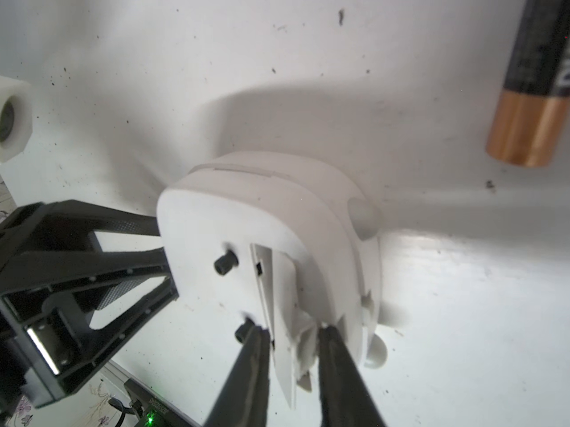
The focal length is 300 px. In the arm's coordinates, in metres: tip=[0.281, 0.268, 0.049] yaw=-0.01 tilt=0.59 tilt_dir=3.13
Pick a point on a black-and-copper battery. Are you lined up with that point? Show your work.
Black-and-copper battery: at (563, 40)
Going straight down, the gripper lands at: (288, 342)
Offset right in the picture ≈ 0.044 m
Offset up in the picture ≈ 0.083 m
Picture right, in the arm's axes = (cos(yaw), sin(yaw)) = (cos(-0.01), sin(-0.01)) = (1.000, -0.010)
Picture up, in the arm's axes = (-sin(yaw), cos(yaw)) = (0.010, 1.000)
Move = offset right × picture right + offset up × picture up = 0.044 × (1.000, -0.010) + 0.083 × (0.010, 1.000) = (0.045, 0.083) m
New position = tip + move = (0.281, 0.268) + (0.045, 0.083) = (0.326, 0.351) m
Distance to move = √(0.045² + 0.083²) = 0.094 m
Lined up (within 0.02 m)? 0.094 ≥ 0.02, so no
